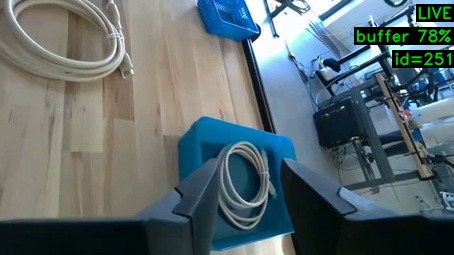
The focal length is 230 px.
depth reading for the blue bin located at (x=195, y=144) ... 13 in
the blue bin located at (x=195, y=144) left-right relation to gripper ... Left
